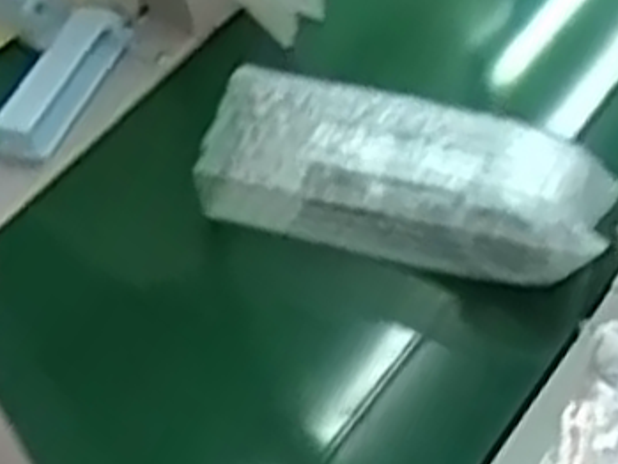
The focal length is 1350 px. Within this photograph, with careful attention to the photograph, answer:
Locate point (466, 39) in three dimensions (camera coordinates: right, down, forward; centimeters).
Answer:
(14.4, -17.6, 122.1)

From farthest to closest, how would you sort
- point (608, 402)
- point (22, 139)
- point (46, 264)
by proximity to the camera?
point (46, 264) > point (22, 139) > point (608, 402)

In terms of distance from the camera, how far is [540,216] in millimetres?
649

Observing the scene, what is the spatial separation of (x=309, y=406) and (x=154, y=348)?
13.0 centimetres

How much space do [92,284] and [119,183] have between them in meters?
0.09

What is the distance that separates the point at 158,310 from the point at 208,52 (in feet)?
0.75

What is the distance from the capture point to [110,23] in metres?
0.81

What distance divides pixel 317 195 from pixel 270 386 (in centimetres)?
39.6

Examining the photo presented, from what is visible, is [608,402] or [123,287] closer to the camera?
[608,402]

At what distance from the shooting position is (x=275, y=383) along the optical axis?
3.452ft

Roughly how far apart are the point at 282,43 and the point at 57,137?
15.0cm

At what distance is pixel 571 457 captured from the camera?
0.59 m

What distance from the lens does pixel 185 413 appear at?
1.05m

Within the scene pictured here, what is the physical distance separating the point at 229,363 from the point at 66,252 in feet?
0.51

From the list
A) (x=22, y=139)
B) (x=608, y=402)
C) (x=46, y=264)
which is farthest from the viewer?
(x=46, y=264)

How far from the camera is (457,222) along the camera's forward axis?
66.4 centimetres

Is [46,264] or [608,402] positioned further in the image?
[46,264]

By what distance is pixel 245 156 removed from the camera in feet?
2.27

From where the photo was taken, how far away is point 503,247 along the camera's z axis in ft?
2.17

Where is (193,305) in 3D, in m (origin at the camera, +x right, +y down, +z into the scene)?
(-0.085, 0.055, 1.017)

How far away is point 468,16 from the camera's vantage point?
1.22 metres

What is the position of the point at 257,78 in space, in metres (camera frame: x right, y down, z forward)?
(-0.027, -0.081, 0.717)

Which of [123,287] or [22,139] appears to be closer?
[22,139]
